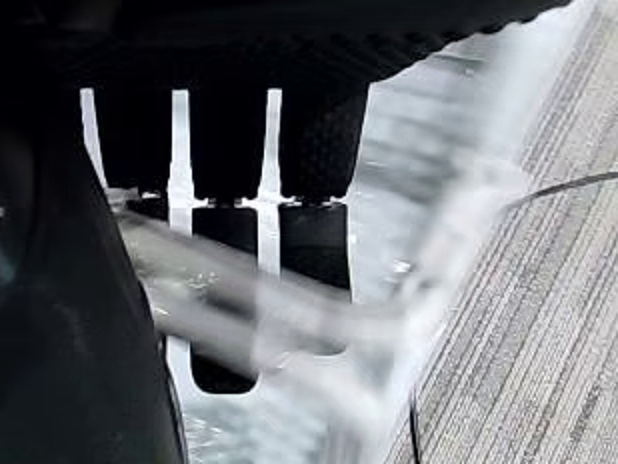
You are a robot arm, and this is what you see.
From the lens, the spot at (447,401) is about 64.8 centimetres away.
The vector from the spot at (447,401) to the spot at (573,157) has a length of 34.8 centimetres.
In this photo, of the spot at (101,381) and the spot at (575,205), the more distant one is the spot at (575,205).
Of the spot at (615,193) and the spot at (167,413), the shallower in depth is the spot at (167,413).
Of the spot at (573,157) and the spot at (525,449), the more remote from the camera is the spot at (573,157).
